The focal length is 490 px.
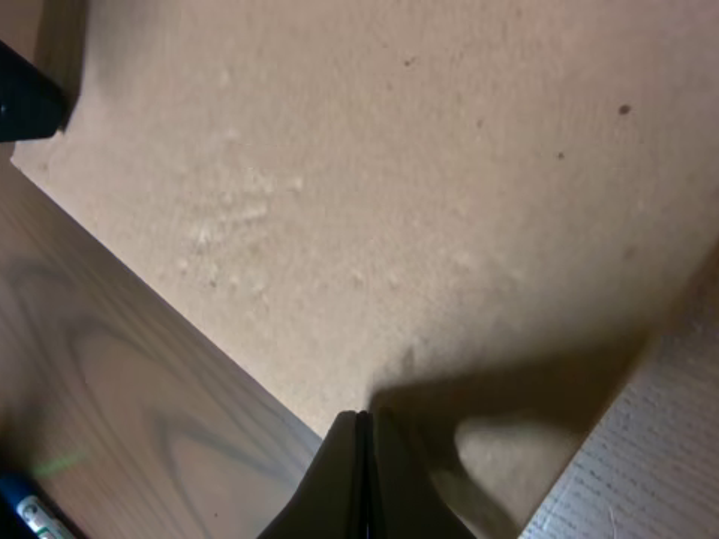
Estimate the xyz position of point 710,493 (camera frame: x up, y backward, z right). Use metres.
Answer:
(-0.073, -0.154, 0.114)

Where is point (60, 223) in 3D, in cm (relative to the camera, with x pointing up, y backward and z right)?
(3.2, -34.7, -21.2)

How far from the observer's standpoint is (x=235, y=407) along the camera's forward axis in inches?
10.40

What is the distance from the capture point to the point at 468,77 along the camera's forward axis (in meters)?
0.096

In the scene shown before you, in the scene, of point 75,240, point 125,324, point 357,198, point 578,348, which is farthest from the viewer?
point 75,240

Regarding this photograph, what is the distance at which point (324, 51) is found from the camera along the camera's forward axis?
0.112 metres

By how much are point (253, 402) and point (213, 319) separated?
14.3 cm

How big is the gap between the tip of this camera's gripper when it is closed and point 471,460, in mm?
21

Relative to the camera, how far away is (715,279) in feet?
0.493

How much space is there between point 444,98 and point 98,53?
114 millimetres

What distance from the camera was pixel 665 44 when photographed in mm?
79

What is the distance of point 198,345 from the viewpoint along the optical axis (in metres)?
0.277

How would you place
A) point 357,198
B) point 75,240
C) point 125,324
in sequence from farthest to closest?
1. point 75,240
2. point 125,324
3. point 357,198

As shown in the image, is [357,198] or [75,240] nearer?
[357,198]

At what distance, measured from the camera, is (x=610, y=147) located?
8.5 cm

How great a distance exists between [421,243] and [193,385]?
222mm

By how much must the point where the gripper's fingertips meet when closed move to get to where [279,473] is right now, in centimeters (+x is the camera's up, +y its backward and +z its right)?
(-7.1, -15.5, -4.3)

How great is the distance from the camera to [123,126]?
0.480 ft

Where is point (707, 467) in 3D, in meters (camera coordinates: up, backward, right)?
(-0.064, -0.154, 0.113)

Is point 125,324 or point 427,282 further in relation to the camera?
point 125,324

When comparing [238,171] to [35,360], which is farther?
[35,360]

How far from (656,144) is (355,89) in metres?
0.061

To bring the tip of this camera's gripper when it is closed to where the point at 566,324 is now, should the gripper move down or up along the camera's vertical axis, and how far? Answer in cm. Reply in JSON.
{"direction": "up", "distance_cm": 2.4}

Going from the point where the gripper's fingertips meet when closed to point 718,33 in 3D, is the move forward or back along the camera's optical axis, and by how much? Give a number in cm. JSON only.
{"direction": "back", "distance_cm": 1.9}

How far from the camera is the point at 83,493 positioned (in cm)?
35.0

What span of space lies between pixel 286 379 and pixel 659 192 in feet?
0.283
